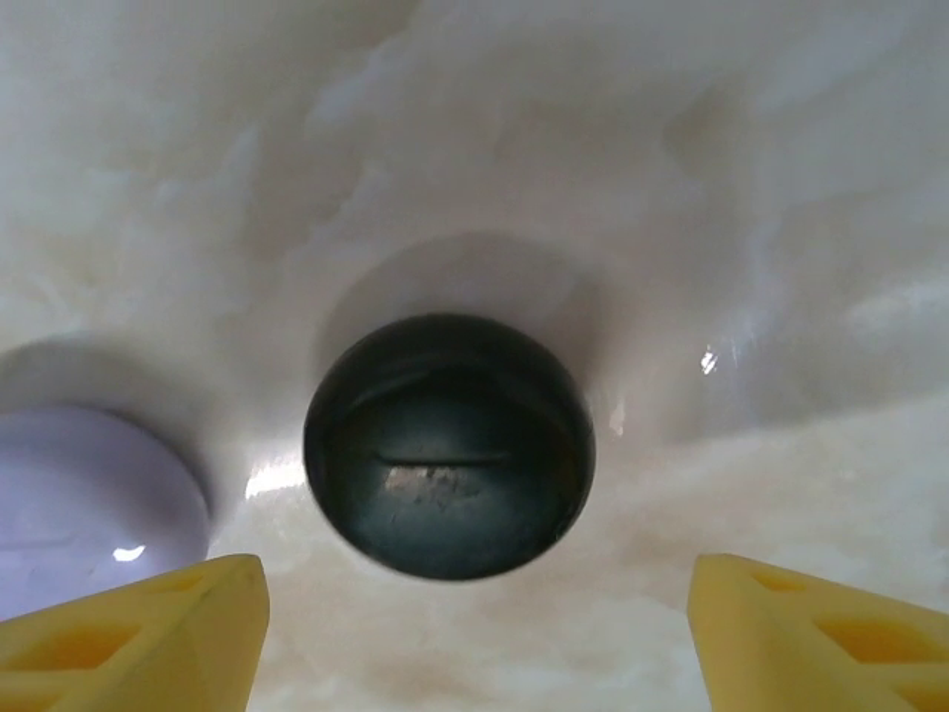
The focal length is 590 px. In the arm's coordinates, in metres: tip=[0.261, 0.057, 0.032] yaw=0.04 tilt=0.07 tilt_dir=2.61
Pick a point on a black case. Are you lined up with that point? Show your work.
Black case: pixel (448, 447)
Where the gripper would land: (479, 566)
Error right in the image ≈ -0.005 m
Error up in the image ≈ 0.023 m
Image right, in the arm's axes = (cos(yaw), sin(yaw)) = (cos(0.04), sin(0.04)) = (0.999, 0.040)
Image up, in the arm's axes = (-sin(yaw), cos(yaw)) = (-0.040, 0.999)
Move = error right · image right + error up · image up = -0.005 · (0.999, 0.040) + 0.023 · (-0.040, 0.999) = (-0.006, 0.023) m
Target = tip + move = (0.261, 0.057) + (-0.006, 0.023) = (0.255, 0.080) m
Length of the move = √((-0.006)² + 0.023²) = 0.024 m
Lined up (within 0.02 m)? 0.024 ≥ 0.02, so no
